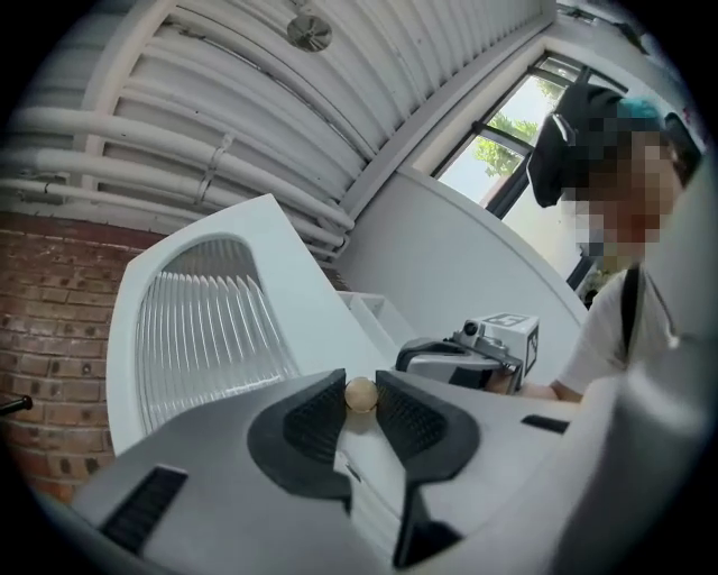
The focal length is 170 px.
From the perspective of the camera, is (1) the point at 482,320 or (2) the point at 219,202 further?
(2) the point at 219,202

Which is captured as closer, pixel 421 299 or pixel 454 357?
pixel 454 357

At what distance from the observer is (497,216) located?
1.101 m

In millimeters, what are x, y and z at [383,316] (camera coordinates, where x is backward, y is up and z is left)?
(-945, -171, -132)

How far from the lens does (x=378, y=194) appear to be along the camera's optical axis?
1430 mm

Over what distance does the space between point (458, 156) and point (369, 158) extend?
936 millimetres

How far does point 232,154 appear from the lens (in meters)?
0.757

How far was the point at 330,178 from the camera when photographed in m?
1.301

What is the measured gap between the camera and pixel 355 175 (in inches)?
55.07

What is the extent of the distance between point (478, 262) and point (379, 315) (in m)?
0.727

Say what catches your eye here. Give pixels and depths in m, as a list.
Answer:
- small round knob [360,393]: 0.103 m

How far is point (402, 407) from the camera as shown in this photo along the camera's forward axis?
0.080m

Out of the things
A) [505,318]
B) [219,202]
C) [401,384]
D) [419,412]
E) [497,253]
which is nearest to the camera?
[419,412]

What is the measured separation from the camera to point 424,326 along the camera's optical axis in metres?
1.129

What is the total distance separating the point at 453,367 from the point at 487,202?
167.8 centimetres

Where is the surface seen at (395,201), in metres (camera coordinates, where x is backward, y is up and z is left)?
(-1.332, 0.717, -0.302)

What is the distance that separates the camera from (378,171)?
1.296 metres

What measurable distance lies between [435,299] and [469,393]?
1.138m
